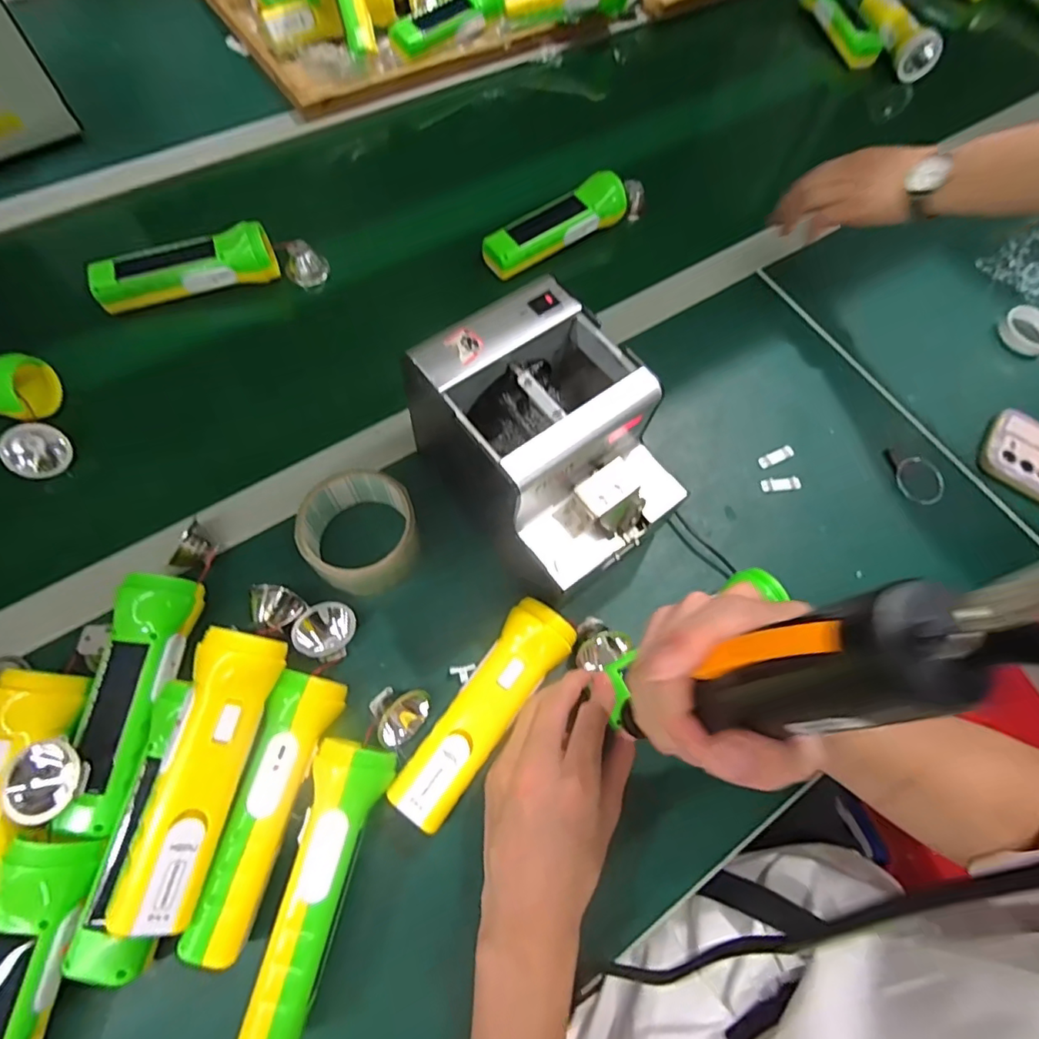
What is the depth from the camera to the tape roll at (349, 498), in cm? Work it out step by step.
Opposite edges: (357, 470), (357, 597)
Actual size across the view ≈ 9.9 cm
Size in the image = 597 - 470 = 127 px
Focal length ≈ 550 px
Distance = focal length * actual size / size in the image = 550 * 9.9 / 127 = 42.9 cm
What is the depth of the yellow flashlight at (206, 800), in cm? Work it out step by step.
Opposite edges: (247, 632), (140, 936)
Actual size across the view ≈ 19.2 cm
Size in the image = sqrt((247 - 140)^2 + (936 - 632)^2) = 322 px
Distance = focal length * actual size / size in the image = 550 * 19.2 / 322 = 32.8 cm
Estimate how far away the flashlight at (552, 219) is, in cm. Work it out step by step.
Opposite edges: (489, 269), (637, 184)
Actual size across the view ≈ 18.1 cm
Size in the image = sqrt((637 - 489)^2 + (269 - 184)^2) = 171 px
Distance = focal length * actual size / size in the image = 550 * 18.1 / 171 = 58.2 cm
